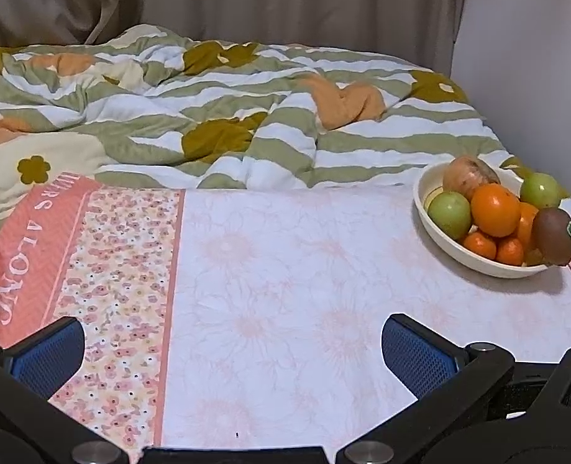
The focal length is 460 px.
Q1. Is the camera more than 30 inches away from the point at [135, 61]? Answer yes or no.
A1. Yes.

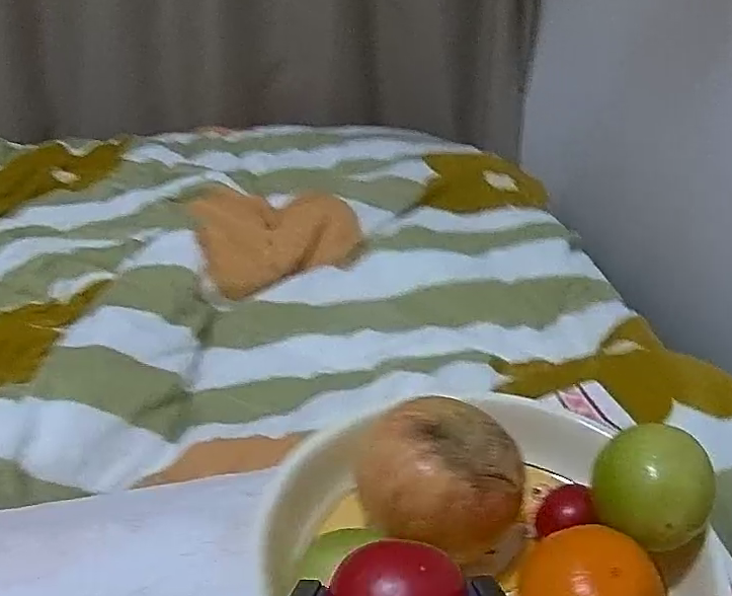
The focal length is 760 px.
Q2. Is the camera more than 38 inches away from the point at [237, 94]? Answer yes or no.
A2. Yes.

